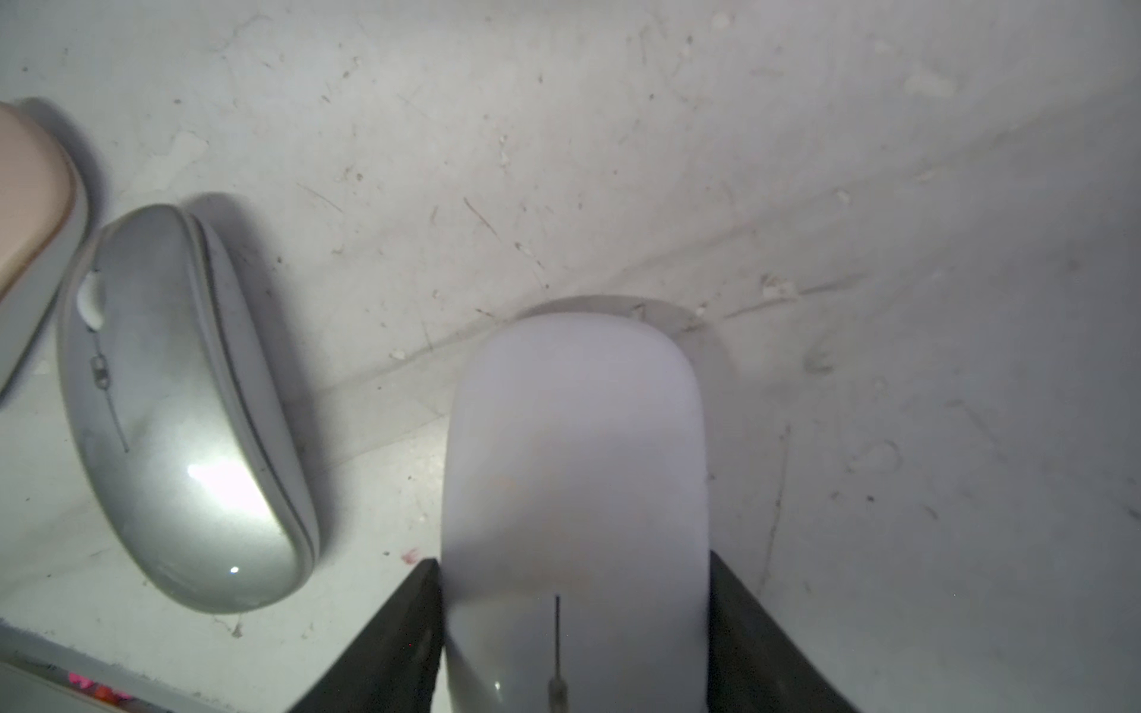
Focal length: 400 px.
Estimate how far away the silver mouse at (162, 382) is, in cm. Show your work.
Actual span ≈ 10.3 cm
Edge pixels: (108, 225), (243, 612)
Apparent span = √((243 - 108)² + (612 - 225)²) = 410 px
Depth = focal length × actual span / apparent span = 400 × 10.3 / 410 = 10.0 cm
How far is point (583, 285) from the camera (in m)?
0.098
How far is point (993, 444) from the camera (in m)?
0.084
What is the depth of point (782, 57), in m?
0.086
